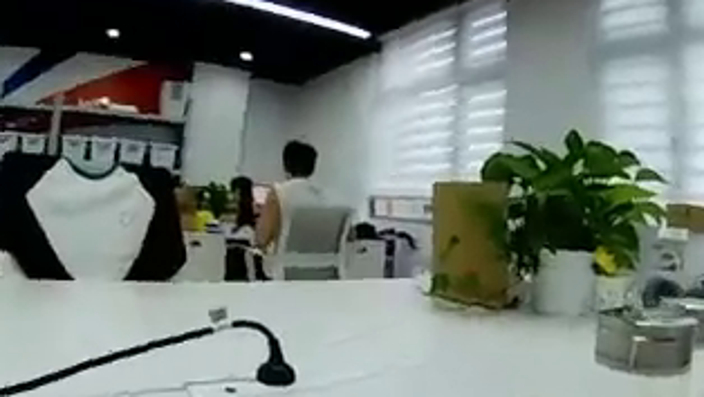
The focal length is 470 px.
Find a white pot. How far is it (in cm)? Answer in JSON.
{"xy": [566, 272], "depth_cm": 85.6}
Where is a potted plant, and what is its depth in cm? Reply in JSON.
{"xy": [581, 200], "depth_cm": 85.3}
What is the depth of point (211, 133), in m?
4.68
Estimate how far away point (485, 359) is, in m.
0.55
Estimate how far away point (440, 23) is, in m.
3.74
